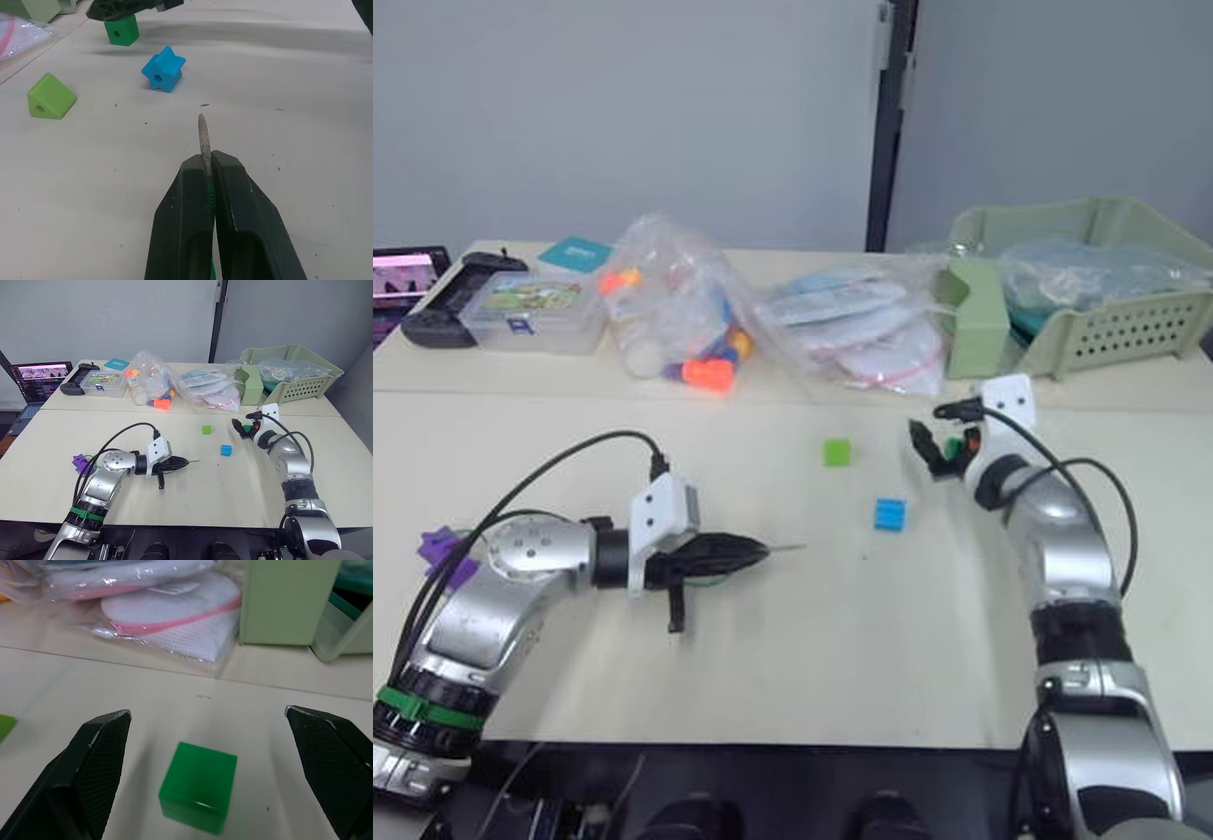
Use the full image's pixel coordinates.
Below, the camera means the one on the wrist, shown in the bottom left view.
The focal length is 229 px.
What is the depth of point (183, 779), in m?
0.10
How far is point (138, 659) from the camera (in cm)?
21.4
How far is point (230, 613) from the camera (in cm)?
21.7
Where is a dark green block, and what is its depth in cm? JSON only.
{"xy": [198, 786], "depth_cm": 9.6}
